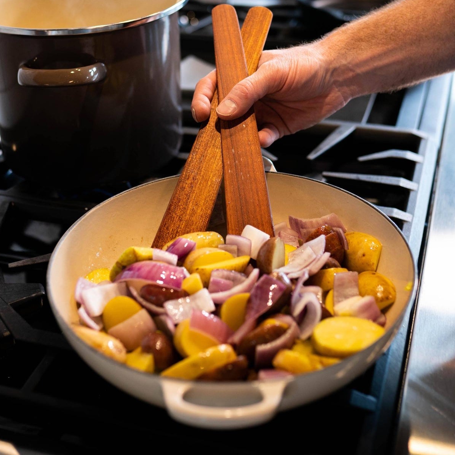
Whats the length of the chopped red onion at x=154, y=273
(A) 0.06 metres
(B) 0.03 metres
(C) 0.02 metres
(A)
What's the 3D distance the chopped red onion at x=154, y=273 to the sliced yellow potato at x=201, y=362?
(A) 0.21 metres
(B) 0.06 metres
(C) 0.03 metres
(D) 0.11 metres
(D)
